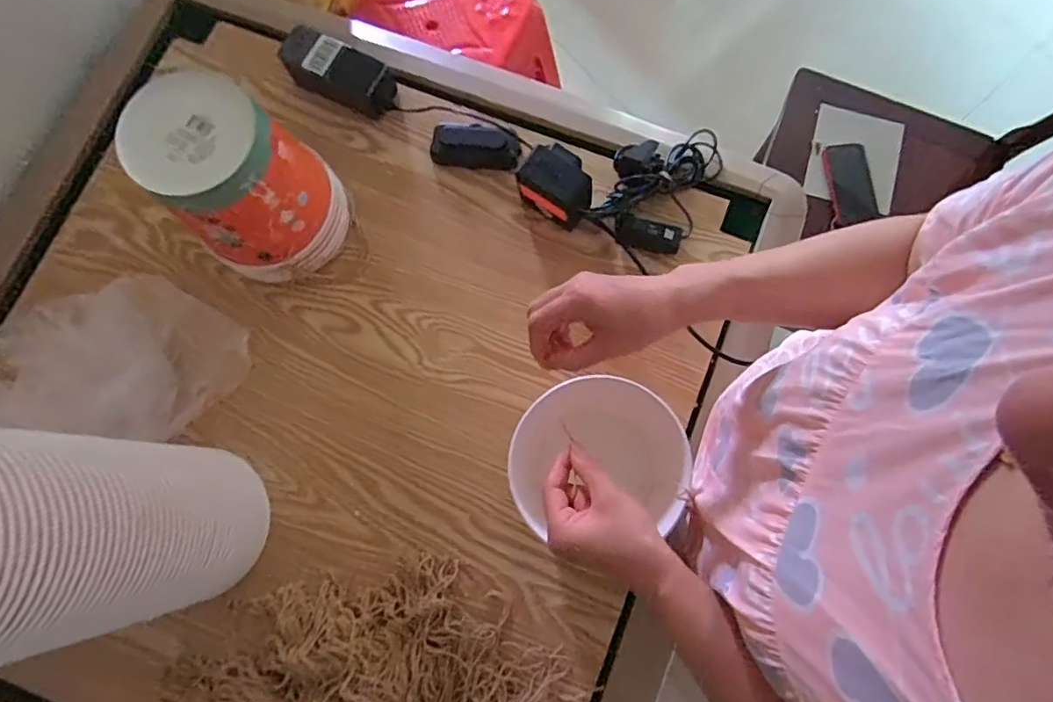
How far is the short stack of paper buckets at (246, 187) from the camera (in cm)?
59.9
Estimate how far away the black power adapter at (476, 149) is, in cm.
70.2
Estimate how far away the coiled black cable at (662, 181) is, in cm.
68.3
